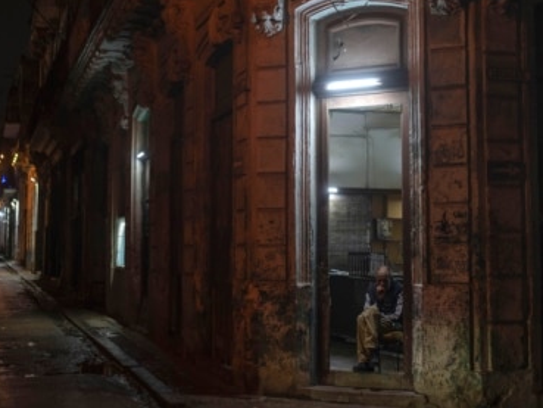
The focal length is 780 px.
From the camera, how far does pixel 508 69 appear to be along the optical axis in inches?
320

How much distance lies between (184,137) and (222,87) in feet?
6.09

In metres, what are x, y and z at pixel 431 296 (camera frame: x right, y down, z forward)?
(1.70, 0.98, 8.11)

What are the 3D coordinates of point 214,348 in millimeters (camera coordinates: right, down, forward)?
(-819, 2080, 11305)

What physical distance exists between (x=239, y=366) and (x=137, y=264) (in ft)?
22.5

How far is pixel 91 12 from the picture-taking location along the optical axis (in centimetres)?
1832

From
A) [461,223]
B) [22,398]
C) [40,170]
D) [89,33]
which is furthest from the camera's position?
[40,170]

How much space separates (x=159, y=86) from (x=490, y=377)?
864 centimetres

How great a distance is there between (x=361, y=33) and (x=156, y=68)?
6289 millimetres

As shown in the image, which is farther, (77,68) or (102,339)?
(77,68)

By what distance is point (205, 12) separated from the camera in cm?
1155

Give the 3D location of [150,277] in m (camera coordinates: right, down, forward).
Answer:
(-2.20, 1.35, 14.53)

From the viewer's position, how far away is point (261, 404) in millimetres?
8624

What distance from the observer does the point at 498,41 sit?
8160 millimetres

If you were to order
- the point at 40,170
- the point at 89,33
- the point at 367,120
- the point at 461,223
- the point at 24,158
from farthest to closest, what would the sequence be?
the point at 24,158
the point at 40,170
the point at 89,33
the point at 367,120
the point at 461,223

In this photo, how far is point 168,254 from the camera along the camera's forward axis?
13.7 meters

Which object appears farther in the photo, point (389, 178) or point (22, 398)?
point (389, 178)

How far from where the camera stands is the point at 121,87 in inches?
686

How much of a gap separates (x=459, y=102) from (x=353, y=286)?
4530mm

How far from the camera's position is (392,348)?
10005 mm

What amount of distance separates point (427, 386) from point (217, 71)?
18.8ft

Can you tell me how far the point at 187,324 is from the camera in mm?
12158

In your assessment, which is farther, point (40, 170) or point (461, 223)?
point (40, 170)
